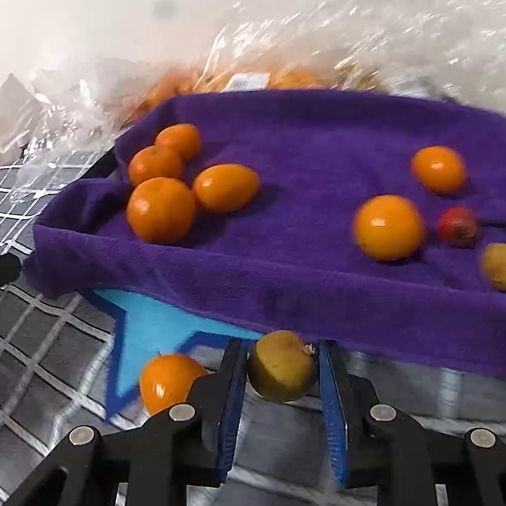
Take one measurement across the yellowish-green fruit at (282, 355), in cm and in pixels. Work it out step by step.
True size ≈ 2.7 cm
Endpoints: (282, 330), (282, 402)
Size in the image = 402 − 330 = 72 px
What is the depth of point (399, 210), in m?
0.157
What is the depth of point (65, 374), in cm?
14.8
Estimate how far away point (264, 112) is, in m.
0.284
